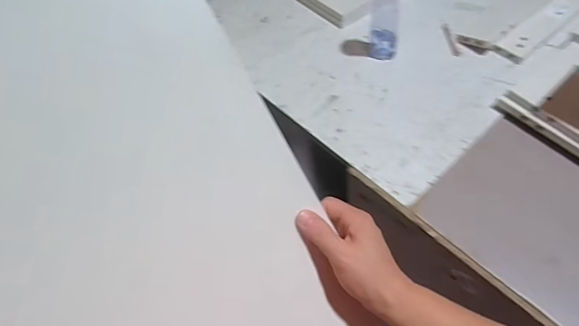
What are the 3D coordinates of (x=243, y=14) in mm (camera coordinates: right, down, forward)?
(-109, -370, 1011)

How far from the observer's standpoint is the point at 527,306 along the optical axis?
0.536 meters

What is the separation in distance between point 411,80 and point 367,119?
148 millimetres

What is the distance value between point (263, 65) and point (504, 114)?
504mm

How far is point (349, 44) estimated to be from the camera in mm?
920

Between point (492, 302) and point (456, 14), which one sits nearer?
point (492, 302)

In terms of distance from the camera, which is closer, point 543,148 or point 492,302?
point 492,302

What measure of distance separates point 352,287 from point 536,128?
0.539 meters

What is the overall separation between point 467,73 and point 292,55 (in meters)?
0.383

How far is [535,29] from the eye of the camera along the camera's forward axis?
836mm

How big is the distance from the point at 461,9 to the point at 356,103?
407 mm

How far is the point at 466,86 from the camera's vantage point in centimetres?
78.8

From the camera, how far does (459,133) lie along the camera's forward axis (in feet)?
2.402

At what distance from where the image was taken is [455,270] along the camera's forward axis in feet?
2.070

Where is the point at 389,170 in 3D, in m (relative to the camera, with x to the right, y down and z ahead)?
(0.178, 0.012, 0.700)

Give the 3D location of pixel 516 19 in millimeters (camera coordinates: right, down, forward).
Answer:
(521, -331, 865)

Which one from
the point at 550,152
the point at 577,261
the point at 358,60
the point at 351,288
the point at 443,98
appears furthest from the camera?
the point at 358,60

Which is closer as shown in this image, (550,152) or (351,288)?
(351,288)

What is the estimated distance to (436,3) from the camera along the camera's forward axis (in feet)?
3.178

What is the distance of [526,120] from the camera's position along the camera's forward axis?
2.302 ft

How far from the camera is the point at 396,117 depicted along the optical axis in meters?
0.775

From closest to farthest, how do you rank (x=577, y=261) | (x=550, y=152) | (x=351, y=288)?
(x=351, y=288), (x=577, y=261), (x=550, y=152)

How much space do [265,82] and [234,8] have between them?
0.939ft
